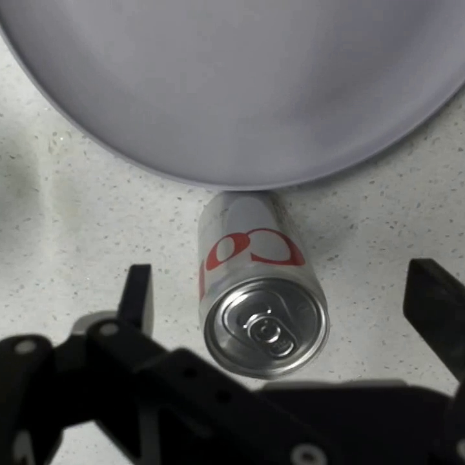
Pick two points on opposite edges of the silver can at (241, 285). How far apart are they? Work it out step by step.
Actual size ≈ 4.9 cm
Edges: (198, 286), (319, 284)
Size in pixels = √((319 − 198)² + (286 − 284)²) = 121 px
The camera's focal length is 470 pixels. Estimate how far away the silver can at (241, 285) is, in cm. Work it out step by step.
Depth = focal length × actual size / size in pixels = 470 × 4.9 / 121 = 19.0 cm
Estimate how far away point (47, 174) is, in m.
0.273
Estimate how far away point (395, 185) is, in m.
0.273
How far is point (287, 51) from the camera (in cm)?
24.0
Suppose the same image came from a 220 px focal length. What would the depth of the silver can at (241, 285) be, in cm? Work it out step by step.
Depth = focal length × actual size / size in pixels = 220 × 4.9 / 121 = 8.9 cm
